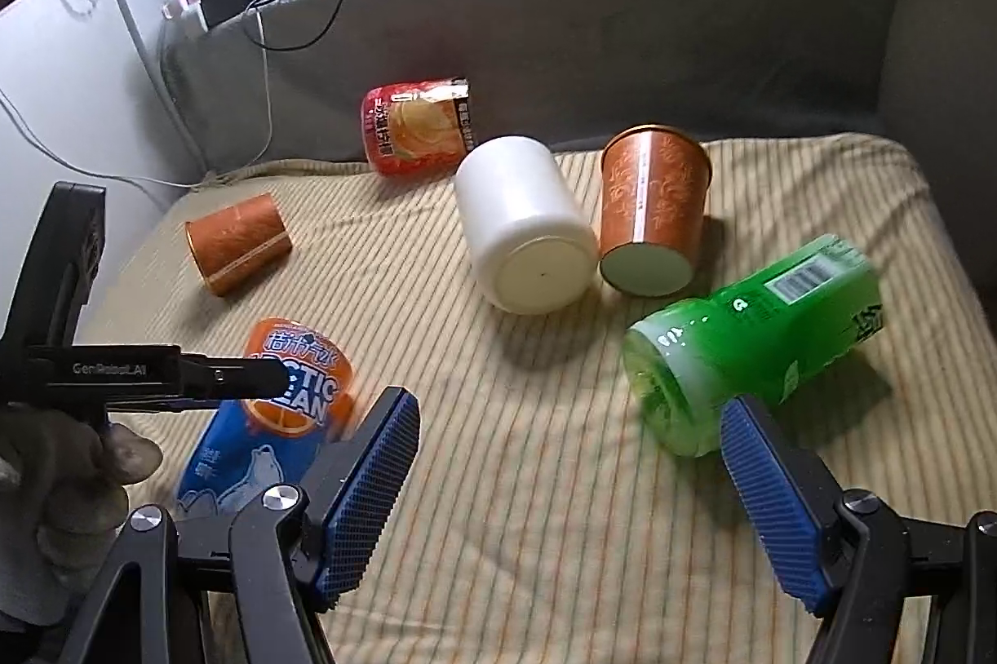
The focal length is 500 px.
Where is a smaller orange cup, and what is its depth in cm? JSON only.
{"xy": [238, 240], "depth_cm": 35.1}
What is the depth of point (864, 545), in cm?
6.1
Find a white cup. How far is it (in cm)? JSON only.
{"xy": [533, 247], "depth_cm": 25.8}
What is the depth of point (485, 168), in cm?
29.8
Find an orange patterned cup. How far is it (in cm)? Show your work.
Position in the image: (655, 170)
Opposite edges: (655, 296), (657, 125)
Size in pixels = √((657 - 655)² + (296 - 125)²) = 171 px
Actual size ≈ 10.3 cm
Distance from the camera = focal length × actual size / size in pixels = 500 × 10.3 / 171 = 30.1 cm
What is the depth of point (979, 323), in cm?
22.5
